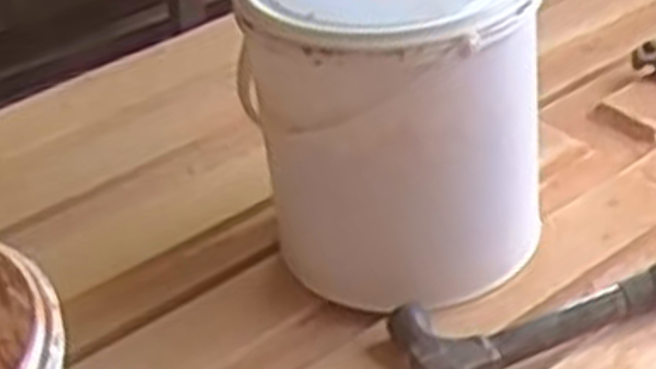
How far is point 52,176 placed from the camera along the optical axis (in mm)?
936

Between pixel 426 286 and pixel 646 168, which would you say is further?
pixel 646 168

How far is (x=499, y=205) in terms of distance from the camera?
0.74 m

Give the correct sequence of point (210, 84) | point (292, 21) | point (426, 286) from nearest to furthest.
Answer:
point (292, 21) < point (426, 286) < point (210, 84)

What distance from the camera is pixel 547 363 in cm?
70.1

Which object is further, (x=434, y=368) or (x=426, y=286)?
(x=426, y=286)

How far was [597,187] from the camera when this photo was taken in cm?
85.5

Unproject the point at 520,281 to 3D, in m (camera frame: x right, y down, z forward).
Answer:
(0.123, 0.061, 0.765)

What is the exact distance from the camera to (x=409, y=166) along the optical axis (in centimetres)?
69.7

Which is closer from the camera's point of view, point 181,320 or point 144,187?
point 181,320

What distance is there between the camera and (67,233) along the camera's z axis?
86.3 cm

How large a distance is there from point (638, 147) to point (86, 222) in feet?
1.33

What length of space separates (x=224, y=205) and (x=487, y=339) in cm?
26.1

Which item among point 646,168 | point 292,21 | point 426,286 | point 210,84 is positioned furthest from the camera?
point 210,84

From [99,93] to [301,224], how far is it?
0.34 m

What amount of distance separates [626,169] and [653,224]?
0.224 feet

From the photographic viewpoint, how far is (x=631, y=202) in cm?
83.3

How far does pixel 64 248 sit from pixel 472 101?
319 mm

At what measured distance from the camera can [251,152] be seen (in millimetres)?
928

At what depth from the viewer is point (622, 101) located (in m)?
0.94

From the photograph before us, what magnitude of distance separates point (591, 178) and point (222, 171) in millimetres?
272

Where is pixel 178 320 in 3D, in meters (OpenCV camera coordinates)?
(-0.093, 0.085, 0.770)

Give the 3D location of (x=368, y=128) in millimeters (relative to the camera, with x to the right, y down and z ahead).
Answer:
(23, -31, 683)
